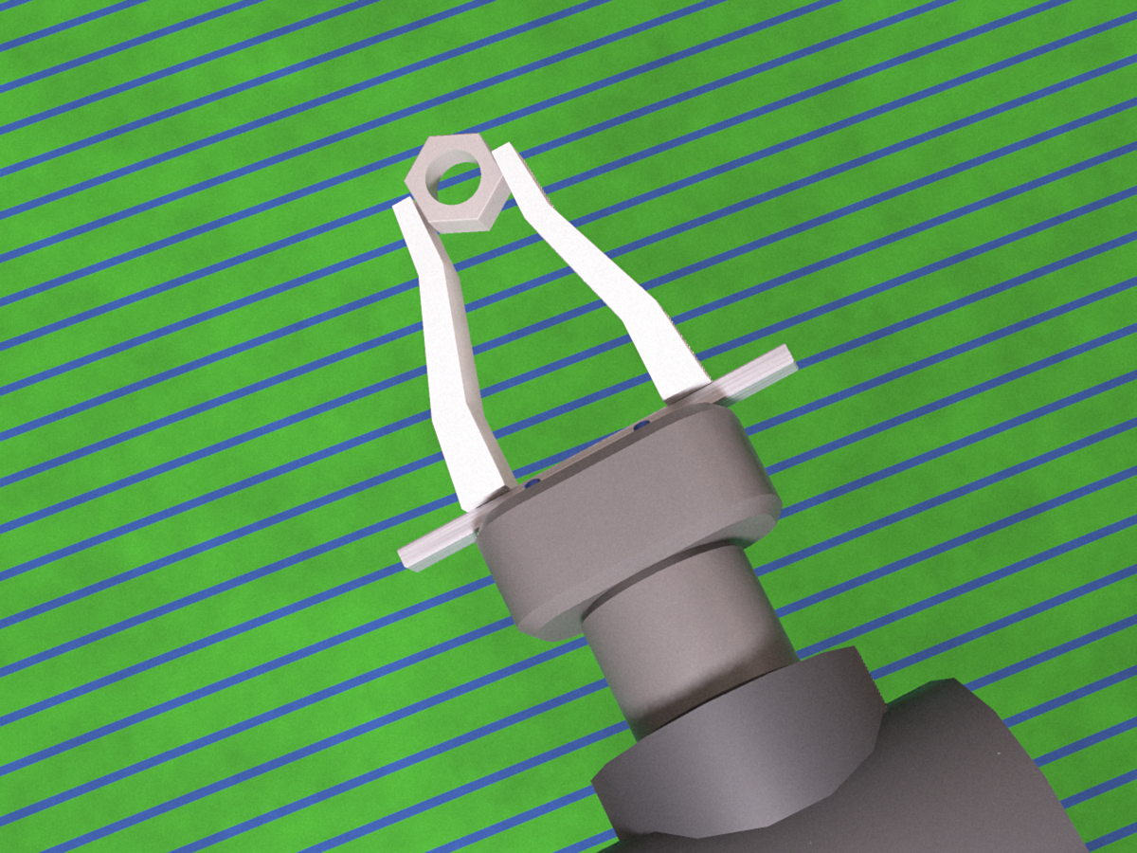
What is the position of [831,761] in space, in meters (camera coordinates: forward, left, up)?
(0.657, -0.067, -0.086)

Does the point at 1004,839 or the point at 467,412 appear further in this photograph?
the point at 467,412

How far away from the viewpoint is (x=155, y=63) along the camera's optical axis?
183.1cm

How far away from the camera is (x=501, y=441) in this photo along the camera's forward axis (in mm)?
1739

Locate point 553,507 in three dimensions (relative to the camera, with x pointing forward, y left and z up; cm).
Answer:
(69.2, 0.4, -2.2)

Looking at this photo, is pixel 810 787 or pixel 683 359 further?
pixel 683 359

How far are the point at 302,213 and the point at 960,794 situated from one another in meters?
1.208

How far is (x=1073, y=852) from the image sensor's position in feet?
2.093

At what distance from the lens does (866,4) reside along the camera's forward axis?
185.7cm

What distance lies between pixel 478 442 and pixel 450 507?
101.2 cm

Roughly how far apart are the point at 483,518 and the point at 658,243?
43.19 inches

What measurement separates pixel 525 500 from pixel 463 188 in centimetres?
112.5

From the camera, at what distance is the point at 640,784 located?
26.30 inches

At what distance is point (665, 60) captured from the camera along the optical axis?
72.39 inches

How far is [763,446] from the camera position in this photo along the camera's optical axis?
174.1cm

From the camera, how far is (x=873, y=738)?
2.188 ft

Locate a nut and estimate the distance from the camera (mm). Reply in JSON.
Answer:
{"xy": [438, 163], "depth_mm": 742}

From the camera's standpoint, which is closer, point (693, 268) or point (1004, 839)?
point (1004, 839)
